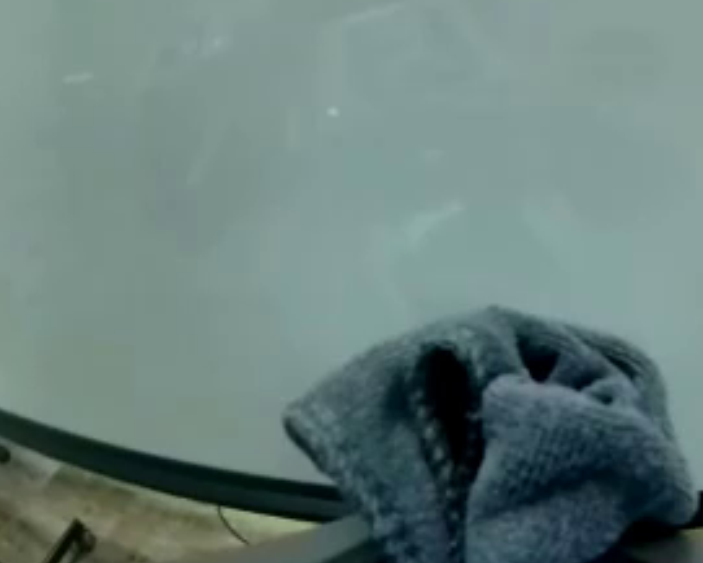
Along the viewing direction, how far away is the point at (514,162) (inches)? 13.7 in.
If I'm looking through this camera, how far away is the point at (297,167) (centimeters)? 43.1 cm.
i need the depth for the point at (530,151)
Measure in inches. 13.4 in.
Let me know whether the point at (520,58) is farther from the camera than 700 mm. Nope.
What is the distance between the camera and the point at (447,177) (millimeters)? 373 mm.
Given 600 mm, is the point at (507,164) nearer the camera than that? Yep.
